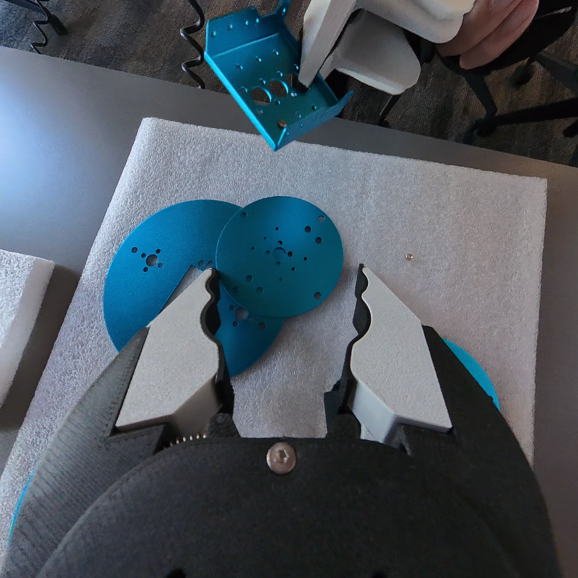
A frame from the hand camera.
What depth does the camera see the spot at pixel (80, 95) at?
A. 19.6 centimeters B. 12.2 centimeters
A. 19.6 centimeters
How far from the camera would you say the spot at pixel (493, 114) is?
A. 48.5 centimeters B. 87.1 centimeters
B. 87.1 centimeters
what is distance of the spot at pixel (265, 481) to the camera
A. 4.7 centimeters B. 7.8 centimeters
A. 4.7 centimeters
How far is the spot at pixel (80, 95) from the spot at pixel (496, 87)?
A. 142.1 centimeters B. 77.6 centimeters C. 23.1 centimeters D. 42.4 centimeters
A. 142.1 centimeters
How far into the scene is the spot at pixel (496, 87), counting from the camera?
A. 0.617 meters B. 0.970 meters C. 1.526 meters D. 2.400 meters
B. 0.970 meters
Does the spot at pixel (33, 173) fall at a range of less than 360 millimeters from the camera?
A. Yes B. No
A. Yes
